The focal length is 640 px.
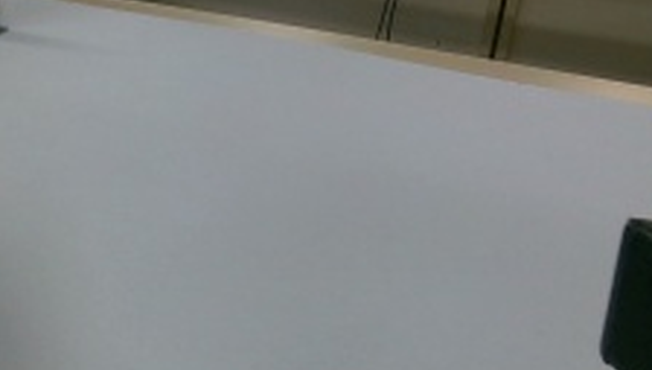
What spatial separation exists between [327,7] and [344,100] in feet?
4.254

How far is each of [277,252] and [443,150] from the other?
12.7 cm

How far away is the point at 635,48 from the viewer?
4.878 ft

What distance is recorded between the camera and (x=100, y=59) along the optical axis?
43.1 centimetres

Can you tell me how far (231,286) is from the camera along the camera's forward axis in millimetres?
231

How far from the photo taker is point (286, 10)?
1.658m

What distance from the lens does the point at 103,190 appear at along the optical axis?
0.919ft

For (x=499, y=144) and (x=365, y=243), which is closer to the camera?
(x=365, y=243)

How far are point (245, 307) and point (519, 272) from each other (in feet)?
0.350

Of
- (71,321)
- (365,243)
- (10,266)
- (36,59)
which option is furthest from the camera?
(36,59)

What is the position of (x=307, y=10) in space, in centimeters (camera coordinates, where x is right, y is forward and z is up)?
(-5.3, 164.2, 44.8)

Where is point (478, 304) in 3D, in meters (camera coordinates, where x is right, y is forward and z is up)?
(0.054, 0.235, -0.043)

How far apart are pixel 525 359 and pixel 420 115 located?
192 millimetres

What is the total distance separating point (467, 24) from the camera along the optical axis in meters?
1.549

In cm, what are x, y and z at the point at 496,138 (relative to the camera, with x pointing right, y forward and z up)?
(9.0, 35.5, 2.5)

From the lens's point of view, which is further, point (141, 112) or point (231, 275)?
point (141, 112)

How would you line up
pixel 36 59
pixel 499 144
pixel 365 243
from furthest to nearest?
pixel 36 59 → pixel 499 144 → pixel 365 243

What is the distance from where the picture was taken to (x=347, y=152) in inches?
12.95

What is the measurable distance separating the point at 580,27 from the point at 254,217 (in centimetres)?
140.9

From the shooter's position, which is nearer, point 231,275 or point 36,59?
point 231,275

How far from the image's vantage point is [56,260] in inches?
9.24

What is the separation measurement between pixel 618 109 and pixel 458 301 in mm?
227

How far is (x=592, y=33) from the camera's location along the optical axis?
1.500 meters
